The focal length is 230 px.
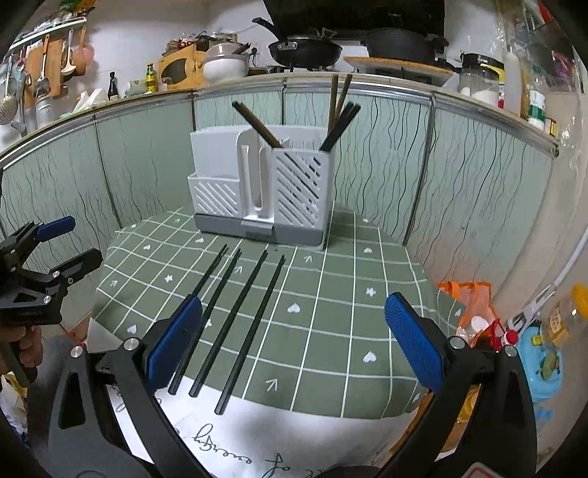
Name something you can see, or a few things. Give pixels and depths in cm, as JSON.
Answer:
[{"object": "white utensil holder", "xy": [264, 184], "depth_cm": 33.4}, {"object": "green checked tablecloth", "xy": [330, 312], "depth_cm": 26.7}]

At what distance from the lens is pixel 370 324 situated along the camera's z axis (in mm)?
249

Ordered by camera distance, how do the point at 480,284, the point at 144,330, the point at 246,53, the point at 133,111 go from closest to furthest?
the point at 144,330
the point at 480,284
the point at 133,111
the point at 246,53

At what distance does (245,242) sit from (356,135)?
0.448 meters

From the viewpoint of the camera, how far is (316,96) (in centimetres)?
57.8

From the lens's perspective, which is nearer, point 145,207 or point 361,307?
point 361,307

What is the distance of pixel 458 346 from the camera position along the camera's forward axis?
60 mm

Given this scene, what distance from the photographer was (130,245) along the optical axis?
1.182 feet

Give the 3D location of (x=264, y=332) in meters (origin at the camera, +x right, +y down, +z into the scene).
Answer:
(-0.031, 0.112, 0.242)

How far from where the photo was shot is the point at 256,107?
0.683 m

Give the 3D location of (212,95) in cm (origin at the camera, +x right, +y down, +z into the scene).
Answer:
(-31.3, -55.3, 73.1)

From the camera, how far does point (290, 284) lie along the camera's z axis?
1.003ft

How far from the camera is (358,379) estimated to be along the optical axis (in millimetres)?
192

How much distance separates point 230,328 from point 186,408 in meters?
0.112

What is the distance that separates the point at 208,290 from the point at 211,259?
0.069 m

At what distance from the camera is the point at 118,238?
14.89 inches

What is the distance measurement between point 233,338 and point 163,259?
0.201 meters

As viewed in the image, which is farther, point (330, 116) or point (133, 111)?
point (133, 111)
